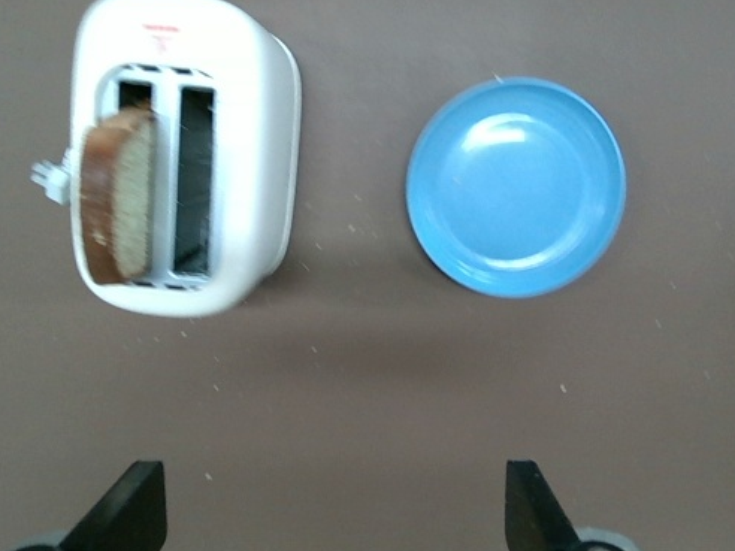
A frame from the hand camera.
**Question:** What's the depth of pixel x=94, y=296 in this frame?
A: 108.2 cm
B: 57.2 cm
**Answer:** B

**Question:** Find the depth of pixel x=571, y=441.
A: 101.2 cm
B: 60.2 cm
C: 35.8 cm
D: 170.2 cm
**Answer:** B

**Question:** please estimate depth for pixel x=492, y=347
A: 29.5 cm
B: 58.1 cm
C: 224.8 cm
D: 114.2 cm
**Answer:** B

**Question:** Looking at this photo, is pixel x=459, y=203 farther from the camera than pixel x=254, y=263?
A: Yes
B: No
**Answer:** A

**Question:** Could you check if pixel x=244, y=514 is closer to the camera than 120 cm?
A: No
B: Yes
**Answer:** B

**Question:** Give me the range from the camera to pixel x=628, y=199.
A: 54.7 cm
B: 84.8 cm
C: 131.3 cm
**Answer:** A

